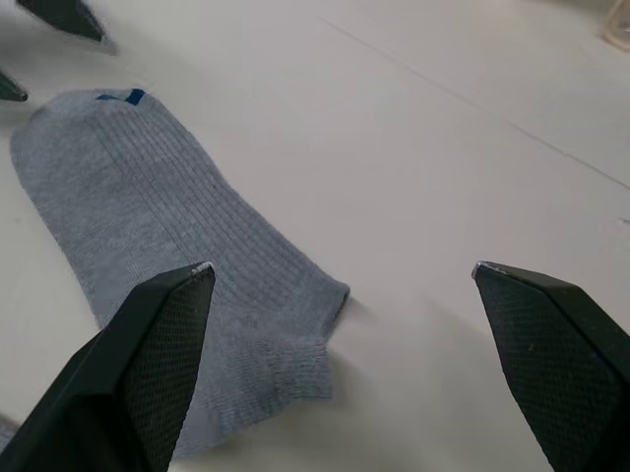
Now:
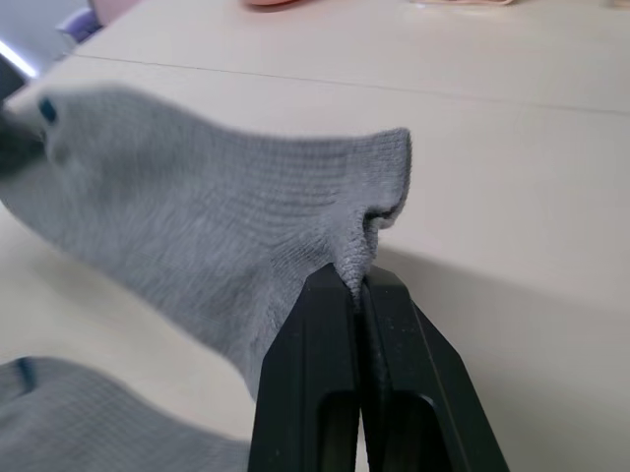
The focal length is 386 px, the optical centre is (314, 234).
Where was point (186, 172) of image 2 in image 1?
moved
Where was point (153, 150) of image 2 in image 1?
moved
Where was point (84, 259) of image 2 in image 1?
moved
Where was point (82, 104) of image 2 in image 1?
moved
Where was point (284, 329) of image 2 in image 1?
on the gripper
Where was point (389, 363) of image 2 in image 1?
on the gripper
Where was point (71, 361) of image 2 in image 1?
out of view
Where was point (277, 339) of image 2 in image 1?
on the gripper
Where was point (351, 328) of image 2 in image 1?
on the gripper
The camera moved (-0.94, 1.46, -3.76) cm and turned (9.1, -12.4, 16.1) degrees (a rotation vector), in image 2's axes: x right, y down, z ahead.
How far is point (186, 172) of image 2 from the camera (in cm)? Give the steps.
In image 1: it moved, so can't triangulate
Depth ≈ 13.6 cm
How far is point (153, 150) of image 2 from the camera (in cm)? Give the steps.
In image 1: it moved, so can't triangulate
Depth ≈ 14.1 cm
